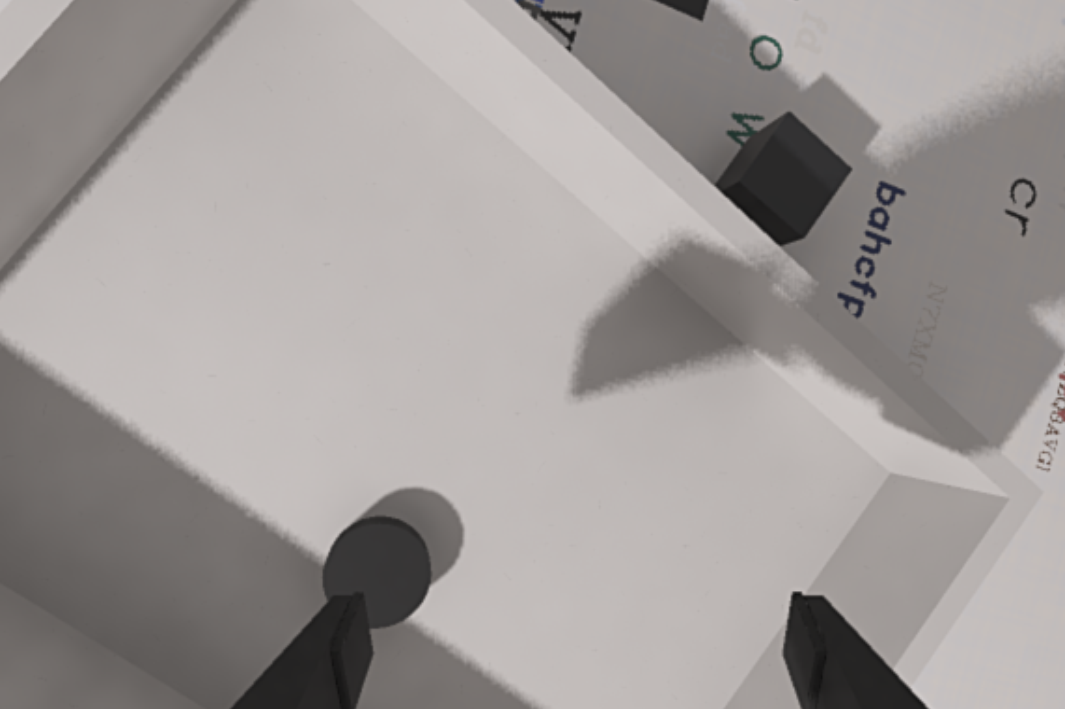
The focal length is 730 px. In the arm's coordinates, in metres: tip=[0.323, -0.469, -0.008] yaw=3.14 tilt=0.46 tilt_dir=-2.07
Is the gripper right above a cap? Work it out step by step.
Cap: at (379, 568)
Going straight down, the gripper lands at: (515, 534)
Offset right in the picture: about -0.039 m
Offset up in the picture: about -0.005 m
Picture right, in the arm's axes = (cos(yaw), sin(yaw)) = (cos(3.14), sin(3.14)) = (-1.000, 0.002)
Picture up, in the arm's axes = (-sin(yaw), cos(yaw)) = (-0.002, -1.000)
Move = offset right * picture right + offset up * picture up = -0.039 * (-1.000, 0.002) + (-0.005) * (-0.002, -1.000) = (0.039, 0.005) m
New position = tip + move = (0.323, -0.469) + (0.039, 0.005) = (0.362, -0.464) m
Length of the move = sqrt(0.039^2 + 0.005^2) = 0.039 m
Lined up (within 0.02 m)? 0.039 >= 0.02, so no
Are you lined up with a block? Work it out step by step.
Block: at (784, 180)
Going straight down, the gripper lands at: (515, 534)
Offset right in the picture: about 0.074 m
Offset up in the picture: about 0.102 m
Picture right, in the arm's axes = (cos(yaw), sin(yaw)) = (cos(3.14), sin(3.14)) = (-1.000, 0.002)
Picture up, in the arm's axes = (-sin(yaw), cos(yaw)) = (-0.002, -1.000)
Move = offset right * picture right + offset up * picture up = 0.074 * (-1.000, 0.002) + 0.102 * (-0.002, -1.000) = (-0.074, -0.102) m
New position = tip + move = (0.323, -0.469) + (-0.074, -0.102) = (0.249, -0.571) m
Length of the move = sqrt((-0.074)^2 + (-0.102)^2) = 0.126 m
Lined up (within 0.02 m)? 0.126 >= 0.02, so no
